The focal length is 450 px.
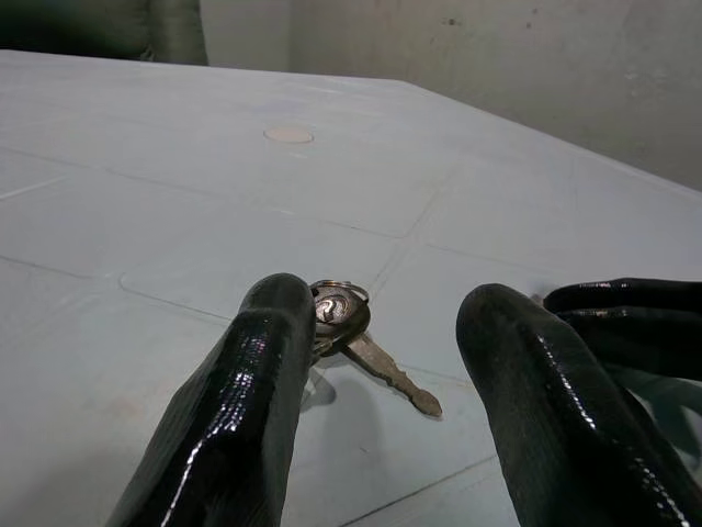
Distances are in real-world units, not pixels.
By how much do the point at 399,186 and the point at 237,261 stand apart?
17.7 centimetres

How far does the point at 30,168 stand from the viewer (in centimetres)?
29.1

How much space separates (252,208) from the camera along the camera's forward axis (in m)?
0.287

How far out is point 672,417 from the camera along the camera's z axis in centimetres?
17.6

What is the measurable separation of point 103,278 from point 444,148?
0.384 metres

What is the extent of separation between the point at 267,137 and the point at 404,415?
0.338m

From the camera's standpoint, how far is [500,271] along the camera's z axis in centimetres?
26.1

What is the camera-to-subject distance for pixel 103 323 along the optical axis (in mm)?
176

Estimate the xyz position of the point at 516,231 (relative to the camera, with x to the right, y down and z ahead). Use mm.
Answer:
(115, -20, 318)

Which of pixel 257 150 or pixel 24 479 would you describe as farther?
pixel 257 150

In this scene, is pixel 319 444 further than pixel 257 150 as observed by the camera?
No

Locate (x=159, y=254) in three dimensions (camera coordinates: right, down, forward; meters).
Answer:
(-0.098, -0.002, 0.225)

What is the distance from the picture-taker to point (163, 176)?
31.1 centimetres

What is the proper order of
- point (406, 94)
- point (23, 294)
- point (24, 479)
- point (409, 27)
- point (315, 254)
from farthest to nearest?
point (409, 27) → point (406, 94) → point (315, 254) → point (23, 294) → point (24, 479)

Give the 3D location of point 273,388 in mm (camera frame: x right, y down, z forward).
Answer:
(-12, 18, 64)

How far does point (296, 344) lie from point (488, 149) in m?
0.491

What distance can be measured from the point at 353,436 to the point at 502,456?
70mm

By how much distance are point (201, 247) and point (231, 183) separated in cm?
9.4

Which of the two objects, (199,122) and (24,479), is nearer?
(24,479)

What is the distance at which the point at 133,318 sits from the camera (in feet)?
0.591

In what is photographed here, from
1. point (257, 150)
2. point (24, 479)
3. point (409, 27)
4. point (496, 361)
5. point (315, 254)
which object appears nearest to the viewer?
point (496, 361)

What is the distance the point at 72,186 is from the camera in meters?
0.278

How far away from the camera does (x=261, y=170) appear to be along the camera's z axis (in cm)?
35.1
